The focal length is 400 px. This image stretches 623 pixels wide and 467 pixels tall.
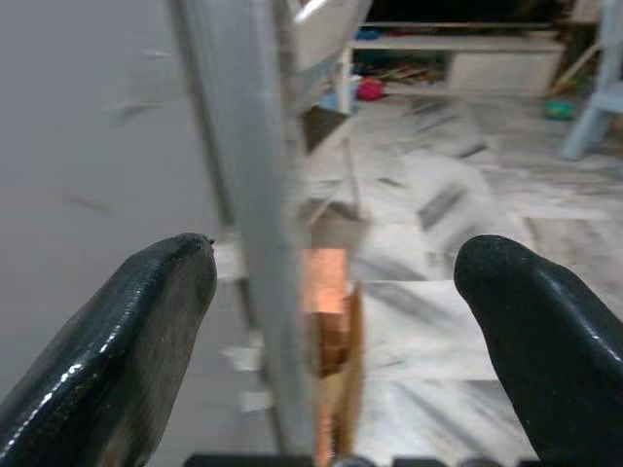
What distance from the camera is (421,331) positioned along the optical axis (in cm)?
102.9

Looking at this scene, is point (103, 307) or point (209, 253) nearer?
point (103, 307)

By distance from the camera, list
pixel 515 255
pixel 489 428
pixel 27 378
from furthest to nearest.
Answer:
1. pixel 489 428
2. pixel 515 255
3. pixel 27 378

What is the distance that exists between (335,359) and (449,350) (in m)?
0.292

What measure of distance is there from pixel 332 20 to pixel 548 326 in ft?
3.143

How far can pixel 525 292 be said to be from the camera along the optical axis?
7.7 centimetres

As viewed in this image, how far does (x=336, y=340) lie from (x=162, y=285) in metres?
0.852

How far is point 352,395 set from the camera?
2.900 ft

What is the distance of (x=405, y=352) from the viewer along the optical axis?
98.3 centimetres

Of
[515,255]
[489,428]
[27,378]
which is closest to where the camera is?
[27,378]

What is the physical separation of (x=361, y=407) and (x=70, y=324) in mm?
918

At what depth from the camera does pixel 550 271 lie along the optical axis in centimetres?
7.6

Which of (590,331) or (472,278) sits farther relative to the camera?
(472,278)

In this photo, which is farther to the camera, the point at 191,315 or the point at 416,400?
the point at 416,400

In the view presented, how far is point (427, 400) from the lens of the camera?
89.6 centimetres

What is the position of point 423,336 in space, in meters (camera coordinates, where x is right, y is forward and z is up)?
(0.277, 1.018, -0.262)

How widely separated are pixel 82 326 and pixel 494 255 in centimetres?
8.2

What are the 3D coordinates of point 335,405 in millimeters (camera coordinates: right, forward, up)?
(42, 866, -374)

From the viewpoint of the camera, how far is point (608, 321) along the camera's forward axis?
0.064 meters

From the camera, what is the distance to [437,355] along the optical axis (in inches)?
38.46

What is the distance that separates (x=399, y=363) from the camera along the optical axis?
0.963 meters

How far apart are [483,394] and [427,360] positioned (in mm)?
139

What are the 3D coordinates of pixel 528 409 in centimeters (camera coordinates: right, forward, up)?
(4.1, 7.7, -3.4)
